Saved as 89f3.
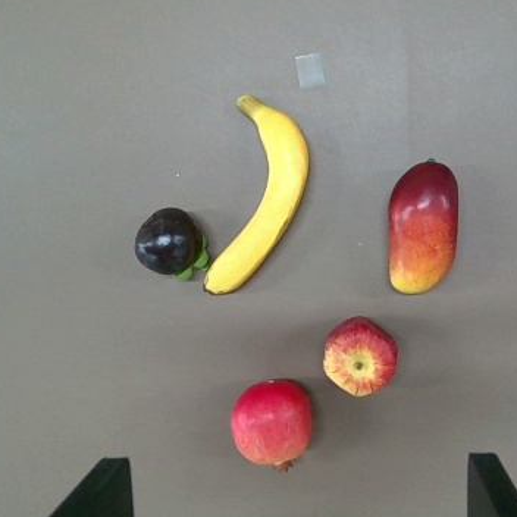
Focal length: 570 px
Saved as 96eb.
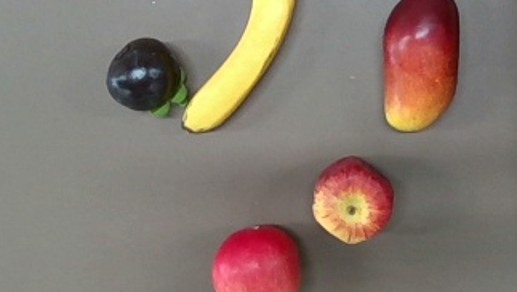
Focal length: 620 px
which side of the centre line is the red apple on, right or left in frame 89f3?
Right
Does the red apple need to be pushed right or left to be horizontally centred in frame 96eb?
Left
